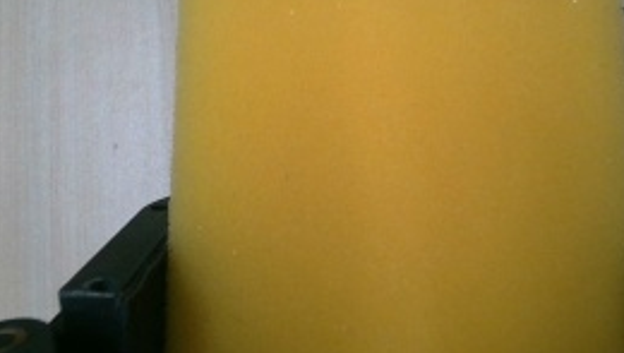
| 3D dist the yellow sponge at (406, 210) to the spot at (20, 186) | 15.9 cm. |
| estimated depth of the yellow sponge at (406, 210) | 7.0 cm. |
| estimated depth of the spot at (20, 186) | 18.3 cm. |
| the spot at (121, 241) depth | 7.9 cm. |
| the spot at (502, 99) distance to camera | 7.1 cm. |
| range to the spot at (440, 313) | 6.8 cm. |
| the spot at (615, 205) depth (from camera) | 7.1 cm. |
